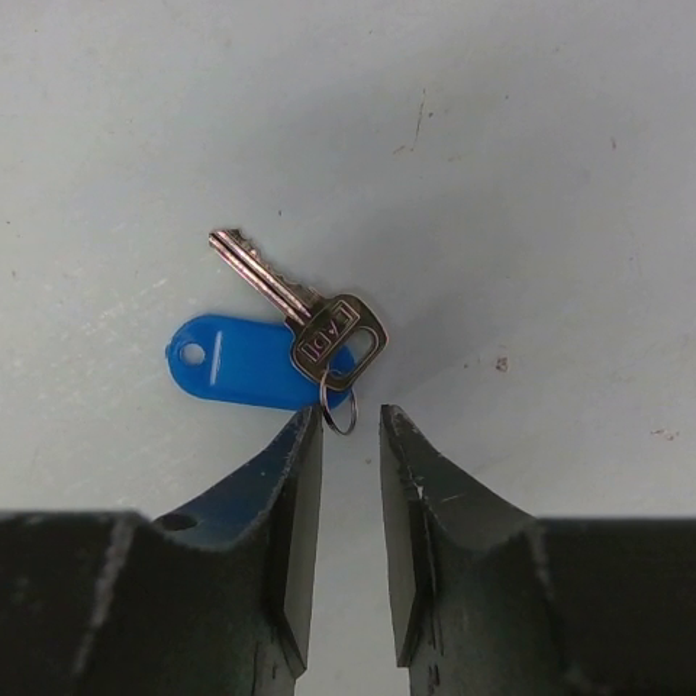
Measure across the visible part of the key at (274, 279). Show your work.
Actual span ≈ 5.2 cm
Endpoints: (224, 229), (364, 369)
Span in the image = √((364 - 224)² + (369 - 229)²) = 198 px
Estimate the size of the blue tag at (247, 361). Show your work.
Actual span ≈ 3.3 cm
Endpoints: (165, 350), (293, 368)
Span in the image = √((293 - 165)² + (368 - 350)²) = 129 px
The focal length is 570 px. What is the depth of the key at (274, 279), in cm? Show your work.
Depth = focal length × actual span / span in the image = 570 × 5.2 / 198 = 15.0 cm
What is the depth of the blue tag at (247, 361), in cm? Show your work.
Depth = focal length × actual span / span in the image = 570 × 3.3 / 129 = 14.6 cm
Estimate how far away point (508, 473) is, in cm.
17.0
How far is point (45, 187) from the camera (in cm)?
13.7
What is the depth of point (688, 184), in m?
0.163
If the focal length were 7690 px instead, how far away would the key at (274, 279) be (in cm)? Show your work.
Depth = focal length × actual span / span in the image = 7690 × 5.2 / 198 = 202.0 cm
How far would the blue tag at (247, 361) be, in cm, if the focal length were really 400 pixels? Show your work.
Depth = focal length × actual span / span in the image = 400 × 3.3 / 129 = 10.2 cm
